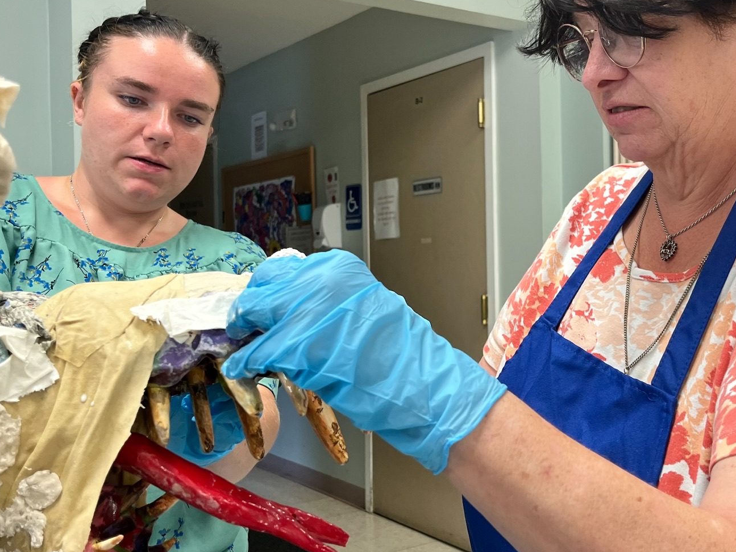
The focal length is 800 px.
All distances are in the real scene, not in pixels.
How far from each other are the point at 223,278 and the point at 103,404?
0.15 meters

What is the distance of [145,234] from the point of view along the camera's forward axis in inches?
52.1

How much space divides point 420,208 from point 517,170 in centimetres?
72

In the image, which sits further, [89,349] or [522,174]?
[522,174]

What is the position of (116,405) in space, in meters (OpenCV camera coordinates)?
(-0.20, 0.11, 0.67)

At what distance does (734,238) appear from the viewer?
32.7 inches

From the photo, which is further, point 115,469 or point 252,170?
point 252,170

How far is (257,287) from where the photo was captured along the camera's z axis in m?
0.71

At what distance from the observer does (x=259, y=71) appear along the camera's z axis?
5.42 meters

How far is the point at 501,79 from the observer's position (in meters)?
3.48

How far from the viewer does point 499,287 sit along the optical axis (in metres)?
3.52

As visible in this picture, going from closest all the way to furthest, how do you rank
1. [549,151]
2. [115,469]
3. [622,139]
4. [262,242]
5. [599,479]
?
[599,479] → [115,469] → [622,139] → [549,151] → [262,242]

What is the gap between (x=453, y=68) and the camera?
3.71m

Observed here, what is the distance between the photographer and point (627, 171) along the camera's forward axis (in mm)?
1163

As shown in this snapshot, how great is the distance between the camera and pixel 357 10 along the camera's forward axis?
173 inches

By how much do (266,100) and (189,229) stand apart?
13.5ft

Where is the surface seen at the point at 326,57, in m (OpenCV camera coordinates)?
(-0.24, -1.29, 4.72)

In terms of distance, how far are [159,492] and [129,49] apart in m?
0.67

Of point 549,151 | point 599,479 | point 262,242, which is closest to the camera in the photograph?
point 599,479

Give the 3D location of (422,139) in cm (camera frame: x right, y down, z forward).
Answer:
(27, -68, 397)

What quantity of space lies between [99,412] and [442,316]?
3.27 metres

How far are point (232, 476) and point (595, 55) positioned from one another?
2.28 ft
